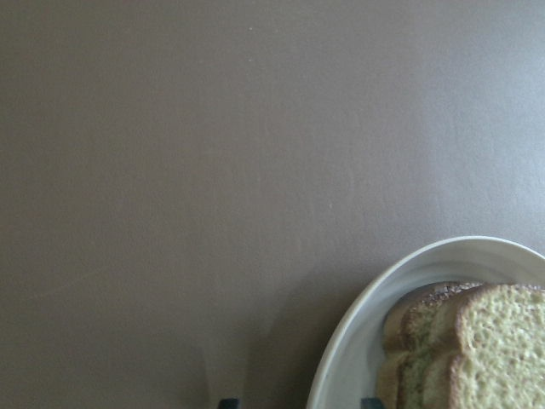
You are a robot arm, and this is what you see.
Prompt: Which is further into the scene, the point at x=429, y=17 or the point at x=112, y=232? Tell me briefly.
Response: The point at x=429, y=17 is further.

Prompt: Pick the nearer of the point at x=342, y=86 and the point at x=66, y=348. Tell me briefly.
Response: The point at x=66, y=348, I think.

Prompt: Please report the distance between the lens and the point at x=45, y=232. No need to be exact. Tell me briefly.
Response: Approximately 15 centimeters.

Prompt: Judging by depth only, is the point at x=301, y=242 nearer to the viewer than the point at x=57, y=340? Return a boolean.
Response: False

